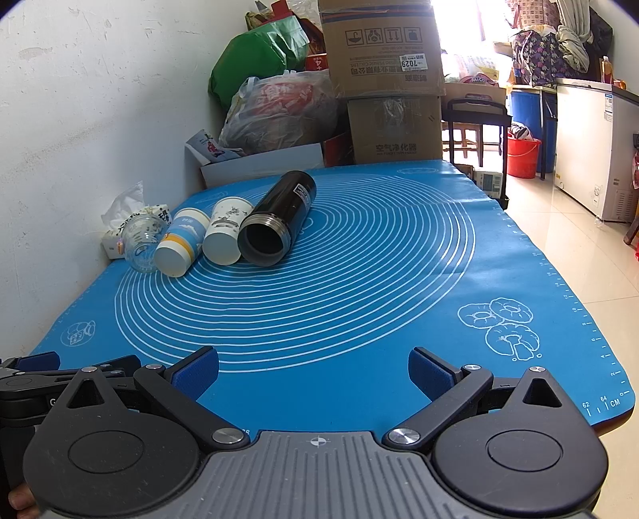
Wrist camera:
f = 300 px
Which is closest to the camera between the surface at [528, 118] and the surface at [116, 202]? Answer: The surface at [116, 202].
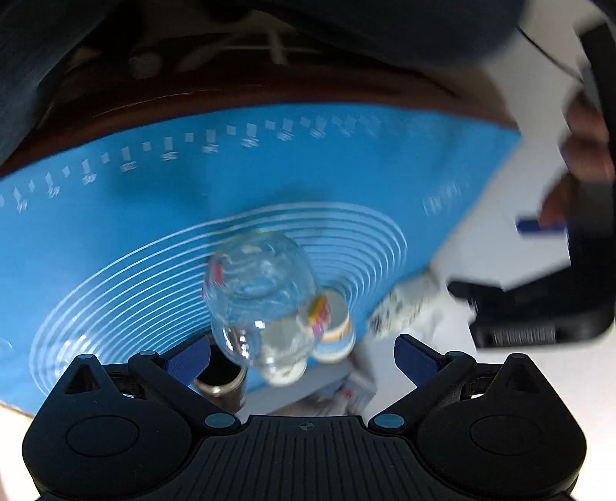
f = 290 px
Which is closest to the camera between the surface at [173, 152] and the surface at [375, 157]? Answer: The surface at [173, 152].
